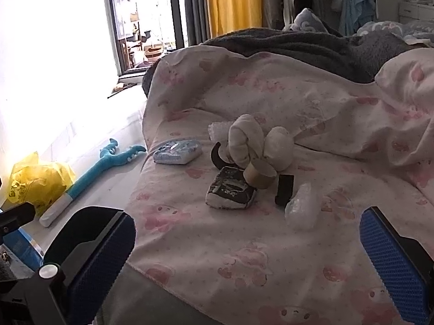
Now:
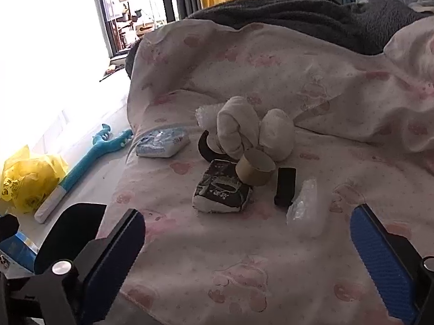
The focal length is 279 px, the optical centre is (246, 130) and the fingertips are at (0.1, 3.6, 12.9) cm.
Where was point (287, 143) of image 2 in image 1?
[287, 156]
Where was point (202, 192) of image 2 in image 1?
[215, 190]
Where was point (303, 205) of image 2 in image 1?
[299, 202]
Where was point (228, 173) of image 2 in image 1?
[236, 177]
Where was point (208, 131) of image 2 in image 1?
[220, 142]
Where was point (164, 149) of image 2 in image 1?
[180, 157]
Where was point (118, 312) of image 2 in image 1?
[135, 289]
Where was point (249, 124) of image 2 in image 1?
[255, 138]
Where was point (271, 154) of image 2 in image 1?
[273, 164]
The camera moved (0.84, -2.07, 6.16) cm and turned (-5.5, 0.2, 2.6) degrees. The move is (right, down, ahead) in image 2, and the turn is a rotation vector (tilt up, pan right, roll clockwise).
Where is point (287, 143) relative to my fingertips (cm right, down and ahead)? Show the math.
In image 1: (287, 156)
Lens distortion: small
With the camera's turn undone = (287, 156) rotated by (5.5, -0.2, -2.6) degrees = (286, 127)
Parallax in y = 127 - 143 = -16 px
Pixels from centre = 127 - 130 = -3 px
Depth = (focal length * move down - pixels from centre * move ahead) / parallax = (279 * (-2.07) - (-3) * 6.16) / (-16) = (-577.53 - (-18.48)) / (-16) = -559.05 / (-16) = 34.9 cm
Right of the camera = (x - centre x) * depth / focal length = (287 - 246) * 34.9 / 279 = 5.1 cm
Down from the camera = (y - centre y) * depth / focal length = (143 - 130) * 34.9 / 279 = 1.6 cm
Offset = (right, down, depth) - fingertips = (5.1, 1.6, 34.9) - (0.1, 3.6, 12.9) = (5.0, -2.0, 22.0) cm
Between the fingers? no
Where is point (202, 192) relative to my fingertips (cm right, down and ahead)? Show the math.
In image 1: (215, 190)
Lens distortion: small
With the camera's turn undone = (215, 190) rotated by (5.5, -0.2, -2.6) degrees = (217, 164)
Parallax in y = 164 - 192 = -28 px
Pixels from centre = 164 - 130 = 34 px
Depth = (focal length * move down - pixels from centre * move ahead) / parallax = (279 * (-2.07) - 34 * 6.16) / (-28) = (-577.53 - 209.44) / (-28) = -786.97 / (-28) = 28.1 cm
Right of the camera ≈ -4.6 cm
Down from the camera ≈ 6.4 cm
Offset = (right, down, depth) - fingertips = (-4.6, 6.4, 28.1) - (0.1, 3.6, 12.9) = (-4.7, 2.8, 15.2) cm
Between the fingers? no
